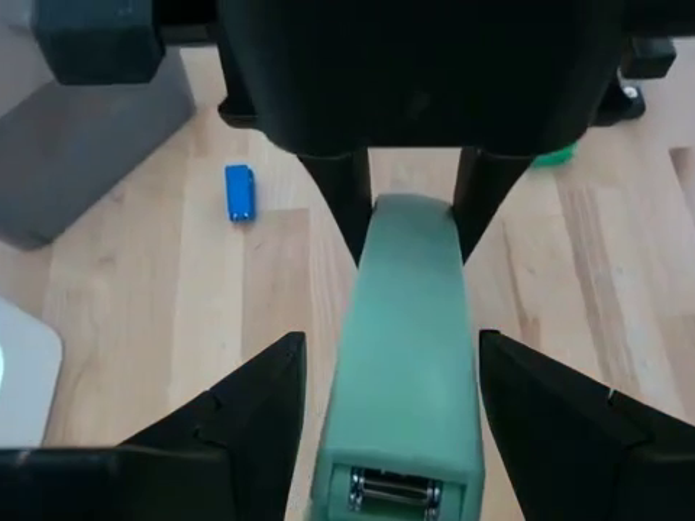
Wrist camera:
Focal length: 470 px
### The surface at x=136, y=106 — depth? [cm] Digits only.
32.4

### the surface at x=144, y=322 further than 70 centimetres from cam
no

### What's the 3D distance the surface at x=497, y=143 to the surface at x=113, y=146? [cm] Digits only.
32.8

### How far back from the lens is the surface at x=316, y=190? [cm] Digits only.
35.3

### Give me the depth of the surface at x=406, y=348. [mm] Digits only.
94

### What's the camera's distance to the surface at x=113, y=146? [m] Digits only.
0.330

